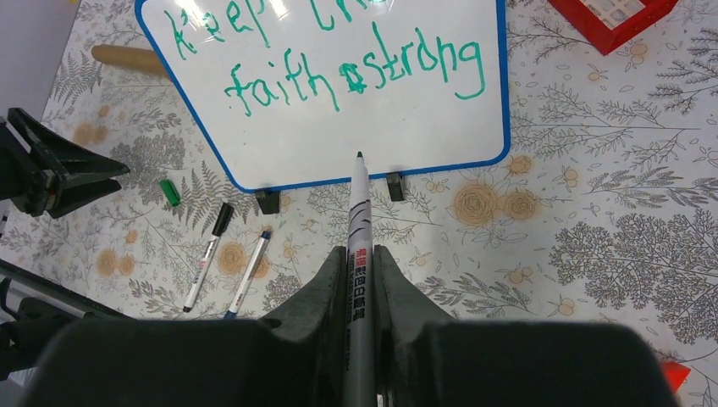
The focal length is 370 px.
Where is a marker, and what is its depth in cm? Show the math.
Location: (225, 212)
Edge pixels: (186, 312), (229, 204)
Size in the image = sqrt((229 - 186)^2 + (312 - 204)^2) = 116 px
Physical size ≈ 14.1 cm
Distance from the camera = focal length * physical size / size in the image = 370 * 14.1 / 116 = 45.0 cm
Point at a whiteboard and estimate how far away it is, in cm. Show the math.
Location: (315, 80)
Edge pixels: (182, 96), (507, 96)
Size in the image = 507 - 182 = 325 px
Physical size ≈ 30.2 cm
Distance from the camera = focal length * physical size / size in the image = 370 * 30.2 / 325 = 34.4 cm
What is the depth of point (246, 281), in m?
0.425
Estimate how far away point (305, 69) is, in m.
0.318
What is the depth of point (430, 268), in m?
0.362
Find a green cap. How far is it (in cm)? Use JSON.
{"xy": [165, 184], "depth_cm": 48.8}
